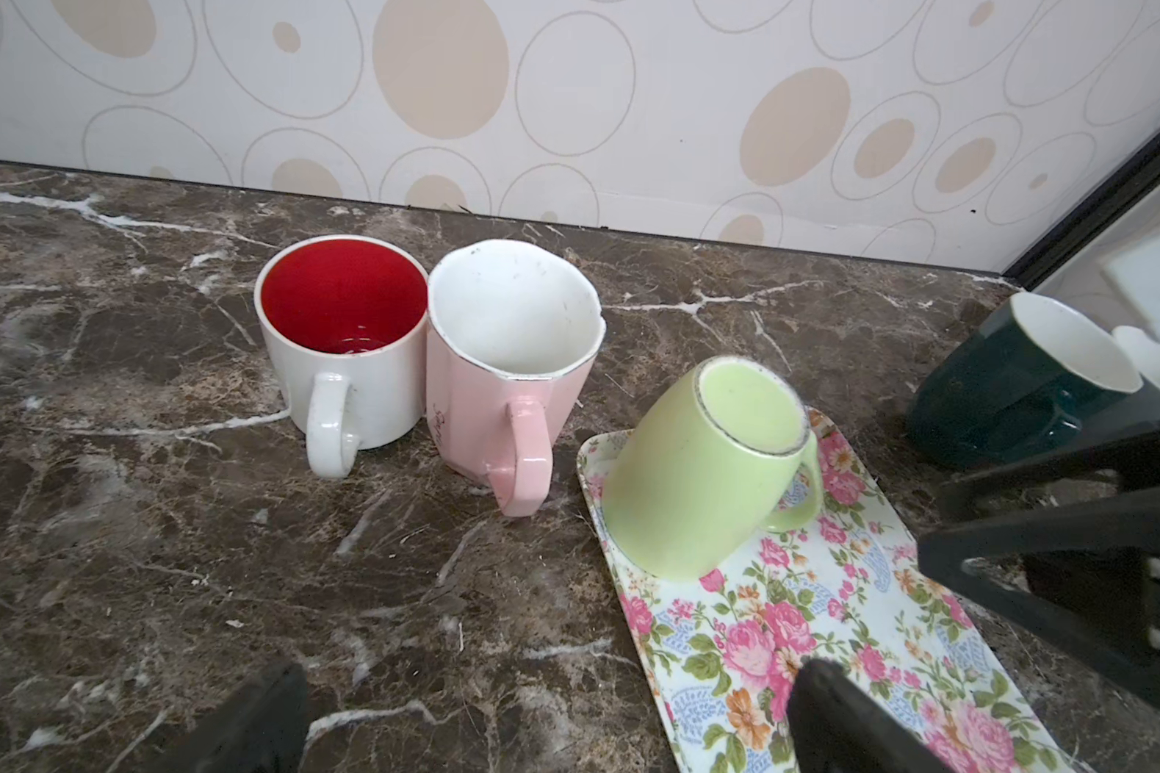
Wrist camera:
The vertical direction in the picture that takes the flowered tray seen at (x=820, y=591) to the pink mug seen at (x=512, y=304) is up.
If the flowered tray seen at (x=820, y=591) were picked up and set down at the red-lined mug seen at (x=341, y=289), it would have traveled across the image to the left.
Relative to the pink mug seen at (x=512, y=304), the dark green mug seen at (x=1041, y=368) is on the right in the image.
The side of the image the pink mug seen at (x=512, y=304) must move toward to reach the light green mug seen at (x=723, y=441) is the right.
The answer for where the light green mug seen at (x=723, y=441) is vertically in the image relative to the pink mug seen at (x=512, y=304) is down.
